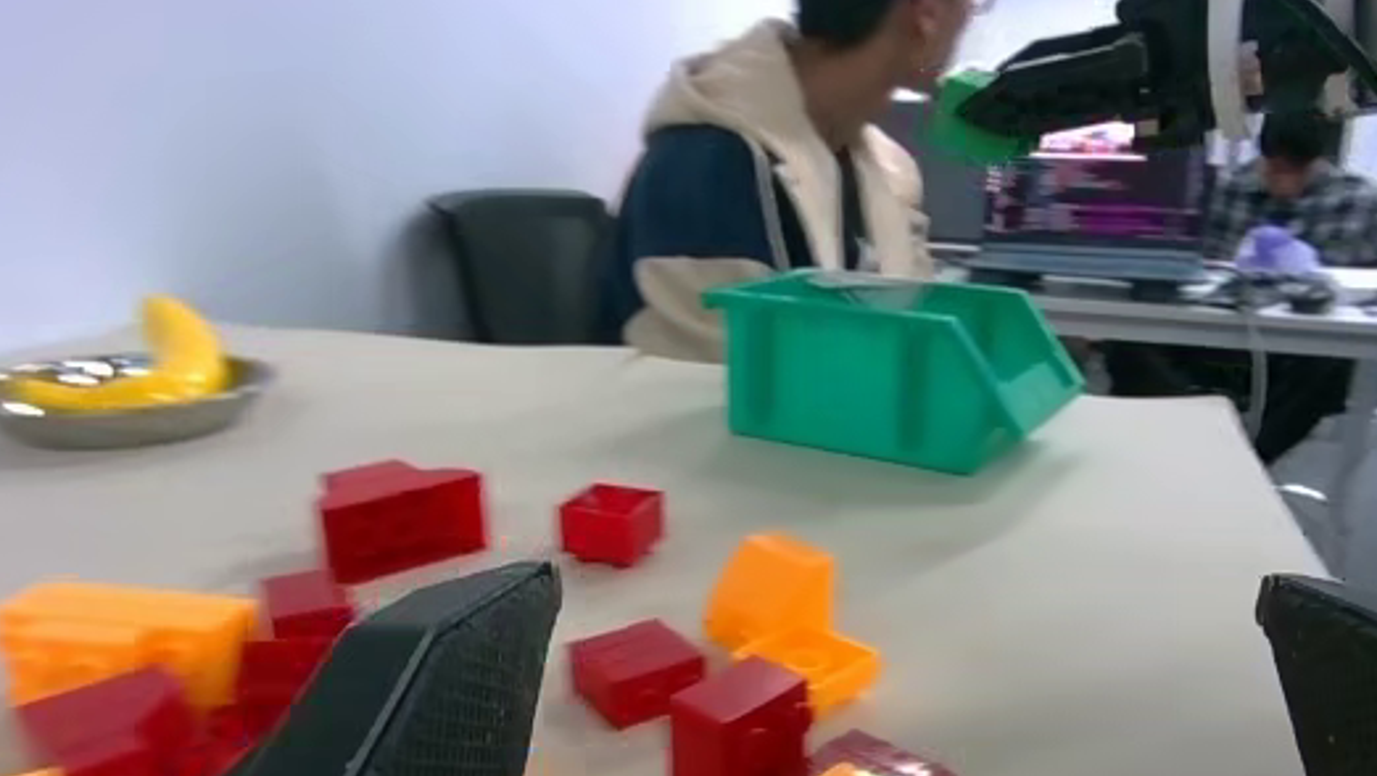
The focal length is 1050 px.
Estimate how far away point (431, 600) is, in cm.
8.3
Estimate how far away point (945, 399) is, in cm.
56.1
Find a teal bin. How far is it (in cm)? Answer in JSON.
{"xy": [890, 365], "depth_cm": 57.0}
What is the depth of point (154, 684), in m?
0.245
